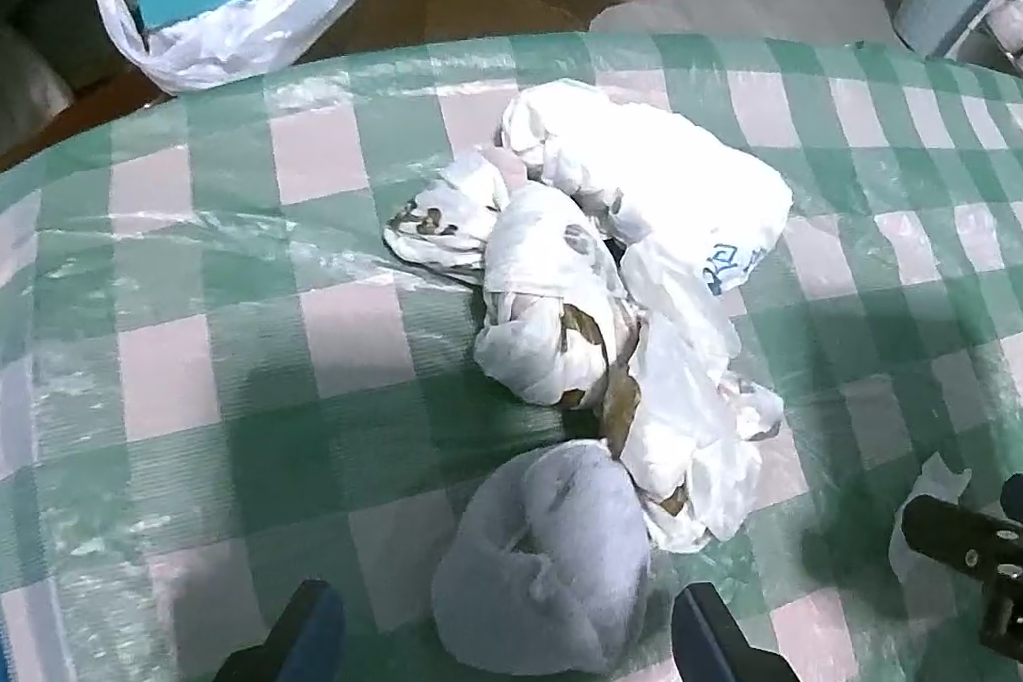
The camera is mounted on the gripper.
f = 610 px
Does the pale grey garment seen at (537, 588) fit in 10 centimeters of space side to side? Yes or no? yes
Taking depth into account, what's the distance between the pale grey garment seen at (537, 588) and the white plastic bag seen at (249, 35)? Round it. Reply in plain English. The estimated distance from the white plastic bag seen at (249, 35) to the pale grey garment seen at (537, 588) is 33 centimeters.
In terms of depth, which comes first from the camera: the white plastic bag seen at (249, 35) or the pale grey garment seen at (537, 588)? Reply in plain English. Checking the white plastic bag seen at (249, 35) against the pale grey garment seen at (537, 588), the one with less depth is the pale grey garment.
